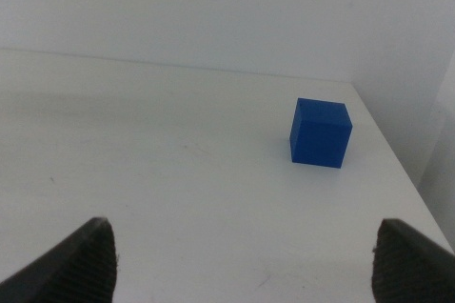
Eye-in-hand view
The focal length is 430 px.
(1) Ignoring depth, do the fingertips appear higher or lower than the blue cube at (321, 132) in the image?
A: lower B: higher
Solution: A: lower
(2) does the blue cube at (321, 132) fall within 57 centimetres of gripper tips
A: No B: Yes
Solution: B: Yes
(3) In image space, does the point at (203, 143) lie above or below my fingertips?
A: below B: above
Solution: B: above
